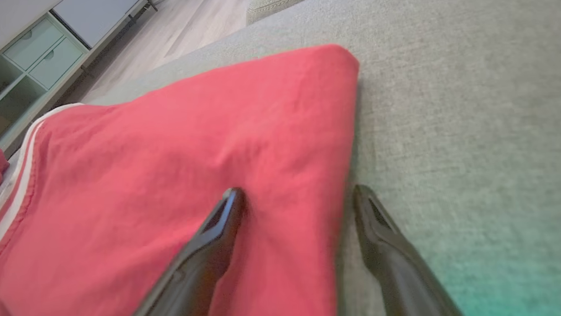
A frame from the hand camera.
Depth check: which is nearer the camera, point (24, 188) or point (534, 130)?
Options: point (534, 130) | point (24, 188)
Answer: point (534, 130)
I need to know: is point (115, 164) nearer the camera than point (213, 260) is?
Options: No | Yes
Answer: No
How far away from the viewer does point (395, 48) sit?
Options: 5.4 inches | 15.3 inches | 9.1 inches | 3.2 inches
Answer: 5.4 inches
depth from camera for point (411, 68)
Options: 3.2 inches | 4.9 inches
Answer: 4.9 inches
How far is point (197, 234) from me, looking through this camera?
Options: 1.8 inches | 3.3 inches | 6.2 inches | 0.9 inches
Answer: 3.3 inches
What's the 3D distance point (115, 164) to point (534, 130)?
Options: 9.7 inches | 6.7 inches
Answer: 6.7 inches
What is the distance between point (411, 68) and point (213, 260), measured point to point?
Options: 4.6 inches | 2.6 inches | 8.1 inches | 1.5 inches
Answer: 4.6 inches
